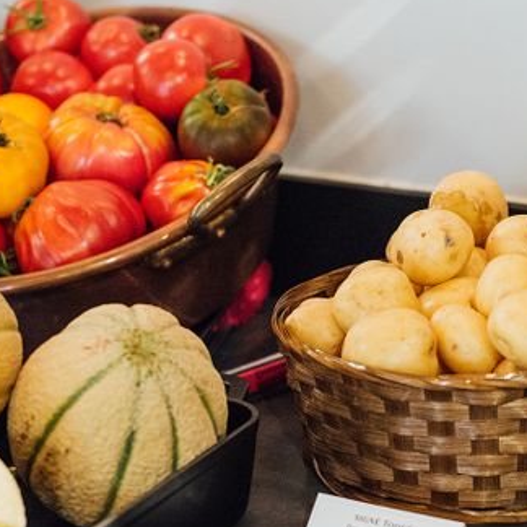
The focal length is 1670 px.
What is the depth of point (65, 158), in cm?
125.5
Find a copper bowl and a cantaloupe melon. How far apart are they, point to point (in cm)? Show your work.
Copper bowl: at (182, 244), depth ≈ 119.3 cm
Cantaloupe melon: at (113, 410), depth ≈ 98.2 cm
Gap in the image plane ≈ 10.9 cm
Depth gap = 119.3 − 98.2 = 21.1 cm
Straight-line distance = √(gap in the image plane² + depth gap²) = √(10.9² + 21.1²) = 23.7 cm
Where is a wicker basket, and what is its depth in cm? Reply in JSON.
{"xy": [461, 426], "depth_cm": 104.9}
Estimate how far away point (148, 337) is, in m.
1.014
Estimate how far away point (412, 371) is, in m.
1.043
